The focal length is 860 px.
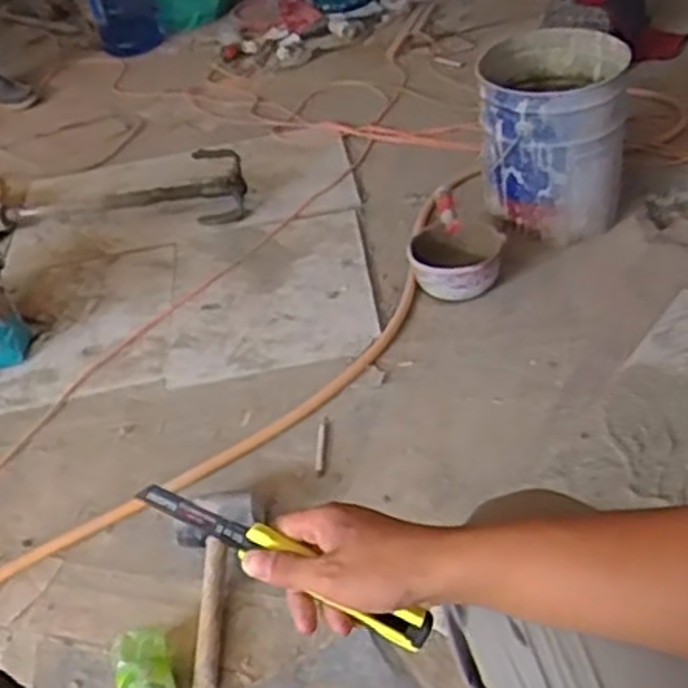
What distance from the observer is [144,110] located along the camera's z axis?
95.86 inches

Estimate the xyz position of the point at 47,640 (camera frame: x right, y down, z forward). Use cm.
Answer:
(-39.6, 39.6, 117.7)

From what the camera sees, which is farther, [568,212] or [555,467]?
[568,212]

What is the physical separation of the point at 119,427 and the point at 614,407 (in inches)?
31.62

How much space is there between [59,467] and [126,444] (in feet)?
0.354

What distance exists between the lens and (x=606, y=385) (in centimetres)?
135.9

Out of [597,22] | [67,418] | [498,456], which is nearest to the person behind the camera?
[498,456]

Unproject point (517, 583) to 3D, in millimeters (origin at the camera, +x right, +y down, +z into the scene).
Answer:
(104, 143, 511)

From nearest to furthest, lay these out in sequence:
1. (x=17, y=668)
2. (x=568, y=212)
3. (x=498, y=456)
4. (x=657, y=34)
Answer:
(x=17, y=668) < (x=498, y=456) < (x=568, y=212) < (x=657, y=34)

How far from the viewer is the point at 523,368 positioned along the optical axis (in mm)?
1428

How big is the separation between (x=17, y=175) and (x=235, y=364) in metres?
1.118

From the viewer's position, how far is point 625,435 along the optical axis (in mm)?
1268

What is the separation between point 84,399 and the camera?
1513mm

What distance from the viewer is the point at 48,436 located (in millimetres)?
1465

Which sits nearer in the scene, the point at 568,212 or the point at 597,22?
the point at 568,212

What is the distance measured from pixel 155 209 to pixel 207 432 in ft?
2.202

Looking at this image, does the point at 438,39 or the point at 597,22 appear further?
the point at 438,39

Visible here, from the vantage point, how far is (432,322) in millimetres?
1554

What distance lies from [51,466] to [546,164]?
1.001 m

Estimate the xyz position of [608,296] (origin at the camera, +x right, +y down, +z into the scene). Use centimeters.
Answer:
(47.8, -8.7, 153.1)

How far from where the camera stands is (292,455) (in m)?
1.373

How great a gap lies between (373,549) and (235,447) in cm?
85.0

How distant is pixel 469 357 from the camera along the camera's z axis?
146.3cm
